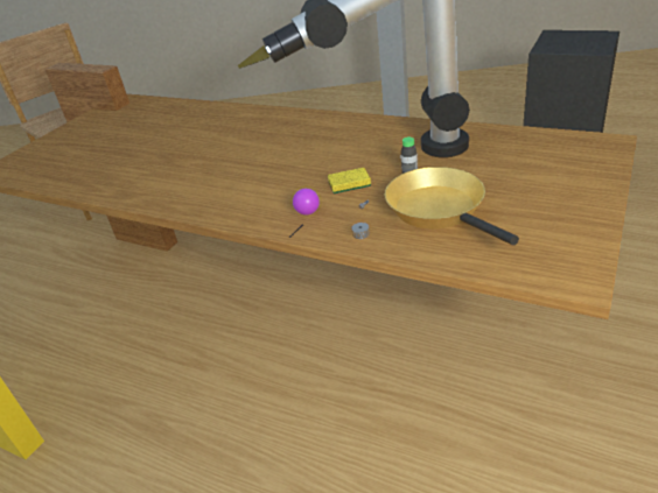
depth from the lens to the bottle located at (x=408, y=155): Around 149 cm.
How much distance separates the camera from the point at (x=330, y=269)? Around 238 cm.
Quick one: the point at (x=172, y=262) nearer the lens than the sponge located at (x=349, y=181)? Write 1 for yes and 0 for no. 0
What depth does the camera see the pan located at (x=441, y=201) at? Around 141 cm.
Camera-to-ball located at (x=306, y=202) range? Around 140 cm.
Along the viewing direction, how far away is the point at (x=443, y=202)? Around 141 cm.
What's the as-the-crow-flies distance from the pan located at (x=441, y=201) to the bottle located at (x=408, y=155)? Around 17 cm.
